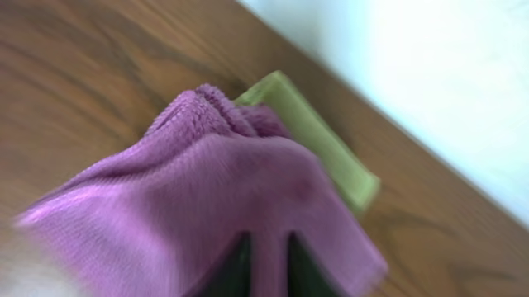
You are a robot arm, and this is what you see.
<question>Follow the gripper's pointing line: does it get within 30 millimetres of the cloth at pixel (357, 185)? Return a boolean.</question>
<answer>false</answer>
<question>What distance along the pointing axis separates the jaws from the cloth at pixel (357, 185)? Reply in plain English.</question>
<answer>Around 92 millimetres to go.</answer>
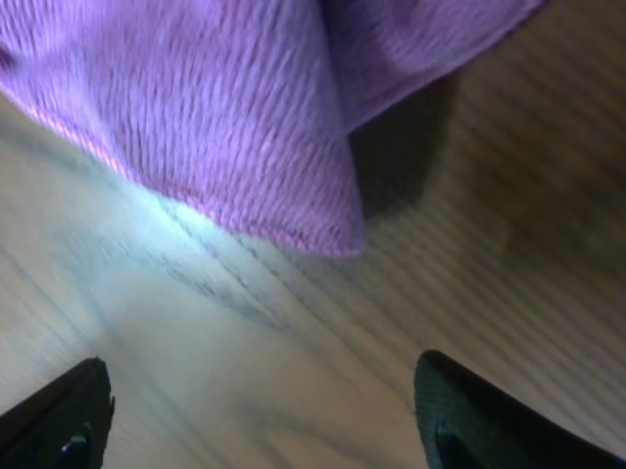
<question>Follow the gripper's pointing line: does it get within 26 millimetres of the cloth at pixel (211, 91)? Return a boolean.</question>
<answer>false</answer>
<question>What distance along the pointing axis separates the jaws from the cloth at pixel (211, 91)? Reply in plain English.</question>
<answer>Around 10 millimetres to go.</answer>
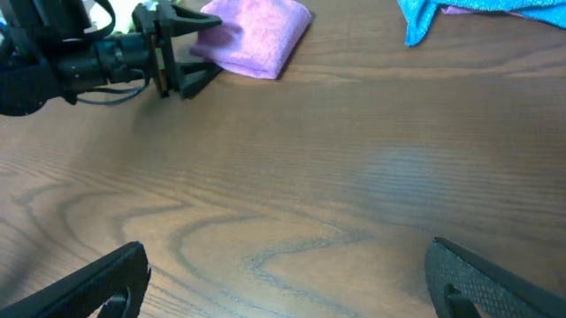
<question>Follow the gripper's pointing line: does it get within 30 millimetres of the cloth at pixel (248, 44)? Return a boolean.</question>
<answer>false</answer>
<question>What distance along the pointing axis separates the jaws from the cloth at pixel (248, 44)? Reply in plain English.</question>
<answer>Around 342 millimetres to go.</answer>
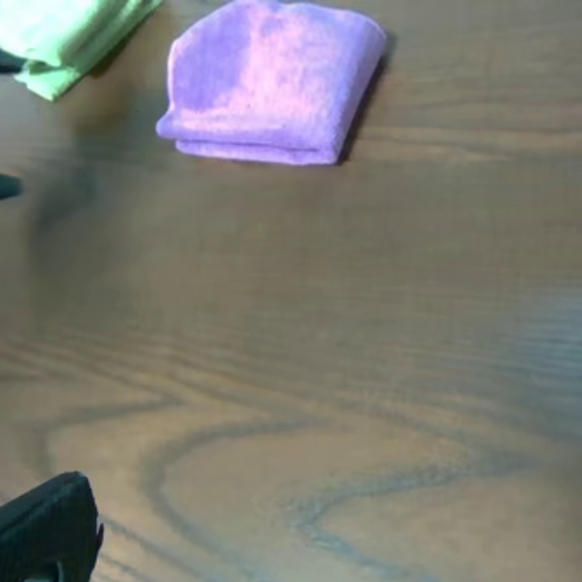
<question>Follow the gripper's pointing line: does it get within 40 millimetres of the cloth at pixel (275, 61)? Return a boolean.</question>
<answer>false</answer>
<question>What distance along the pointing axis separates the jaws from the cloth at pixel (275, 61)? Reply in plain English.</question>
<answer>Around 363 millimetres to go.</answer>
